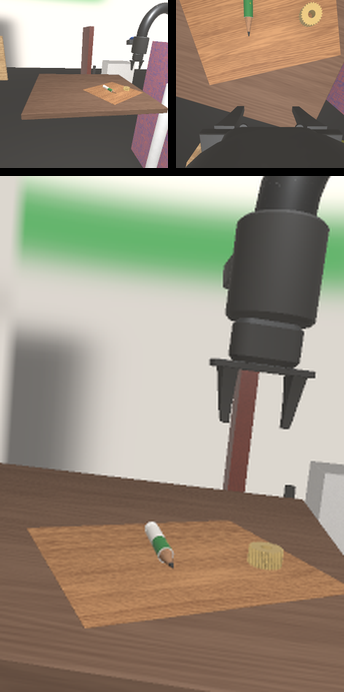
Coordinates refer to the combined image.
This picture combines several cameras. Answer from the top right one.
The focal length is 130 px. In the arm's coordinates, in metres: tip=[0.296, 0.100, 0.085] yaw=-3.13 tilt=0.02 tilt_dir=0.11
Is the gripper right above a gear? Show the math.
Gear: at (314, 13)
Where the gripper would land: (266, 75)
Gap right in the image ≈ 0.086 m
Gap up in the image ≈ 0.122 m
Image right, in the arm's axes = (cos(yaw), sin(yaw)) = (cos(-3.13), sin(-3.13)) = (-1.000, -0.012)
Image up, in the arm's axes = (-sin(yaw), cos(yaw)) = (0.012, -1.000)
Move = gap right * image right + gap up * image up = 0.086 * (-1.000, -0.012) + 0.122 * (0.012, -1.000) = (-0.085, -0.123) m
Target = tip + move = (0.296, 0.100) + (-0.085, -0.123) = (0.211, -0.023) m
Distance to move = sqrt((-0.085)^2 + (-0.123)^2) = 0.150 m
Lined up (within 0.02 m)? 0.150 >= 0.02, so no
